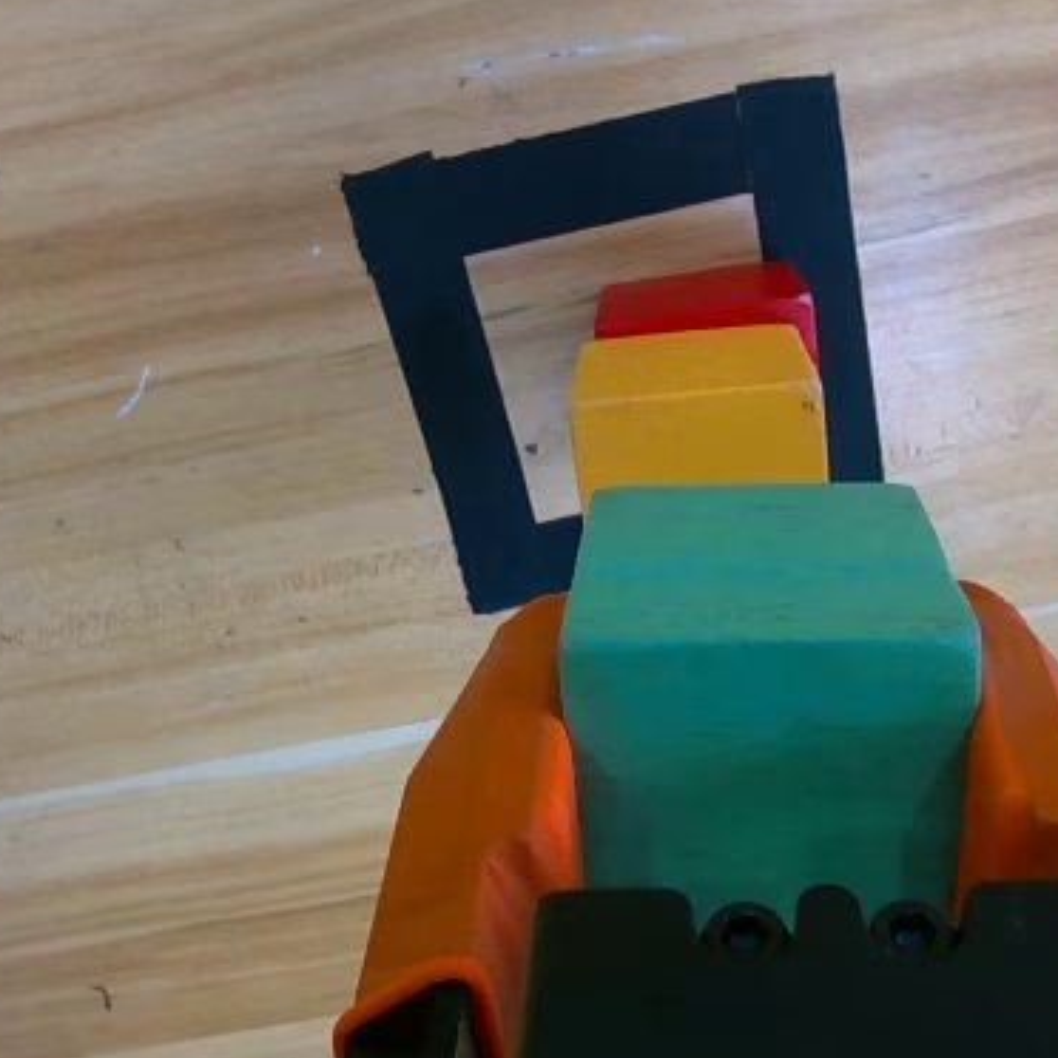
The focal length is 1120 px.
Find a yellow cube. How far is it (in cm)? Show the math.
Position in the image: (689, 408)
Opposite edges: (573, 428), (819, 397)
Size in the image = √((819 − 573)² + (428 − 397)²) = 248 px
Physical size ≈ 3.7 cm
Depth = focal length × physical size ÷ size in the image = 1120 × 3.7 ÷ 248 = 16.7 cm
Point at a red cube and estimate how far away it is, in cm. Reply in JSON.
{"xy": [746, 294], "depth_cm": 21.2}
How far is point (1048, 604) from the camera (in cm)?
27.6
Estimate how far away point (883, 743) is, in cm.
11.1
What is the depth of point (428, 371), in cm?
24.6
